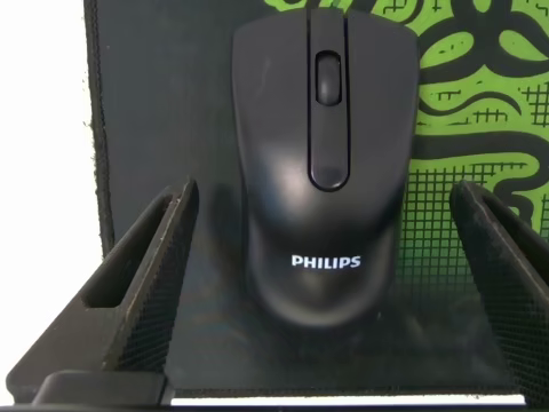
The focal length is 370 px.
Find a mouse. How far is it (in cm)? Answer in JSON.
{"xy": [326, 61], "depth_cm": 10.8}
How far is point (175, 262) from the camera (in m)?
0.109
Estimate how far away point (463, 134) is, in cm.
13.7
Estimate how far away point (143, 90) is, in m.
0.133
